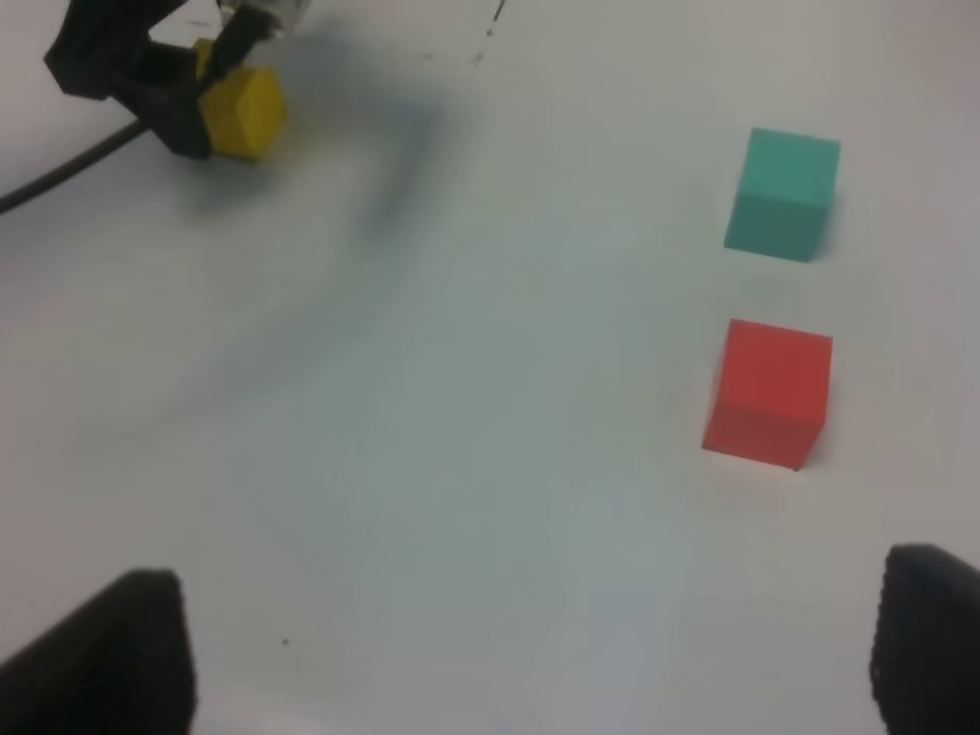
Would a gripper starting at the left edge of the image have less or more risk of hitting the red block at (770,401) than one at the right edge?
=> Less.
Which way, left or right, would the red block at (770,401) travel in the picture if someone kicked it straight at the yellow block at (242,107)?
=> Left.
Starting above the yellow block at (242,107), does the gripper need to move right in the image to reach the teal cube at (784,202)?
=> Yes.
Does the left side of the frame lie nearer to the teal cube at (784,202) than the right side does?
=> No.
